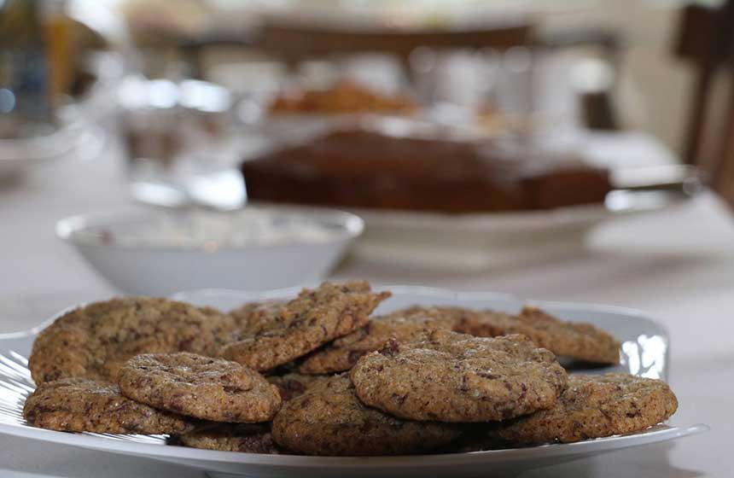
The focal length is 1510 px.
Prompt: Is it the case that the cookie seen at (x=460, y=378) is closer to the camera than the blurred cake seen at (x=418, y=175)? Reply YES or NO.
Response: YES.

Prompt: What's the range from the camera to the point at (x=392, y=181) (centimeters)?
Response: 88.7

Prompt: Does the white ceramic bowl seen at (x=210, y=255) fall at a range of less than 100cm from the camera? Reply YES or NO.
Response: YES.

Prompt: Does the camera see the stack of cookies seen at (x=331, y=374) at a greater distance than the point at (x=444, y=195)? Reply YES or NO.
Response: NO.

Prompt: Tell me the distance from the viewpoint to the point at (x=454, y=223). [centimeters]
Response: 84.7

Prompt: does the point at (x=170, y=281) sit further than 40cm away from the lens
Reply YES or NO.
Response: YES.

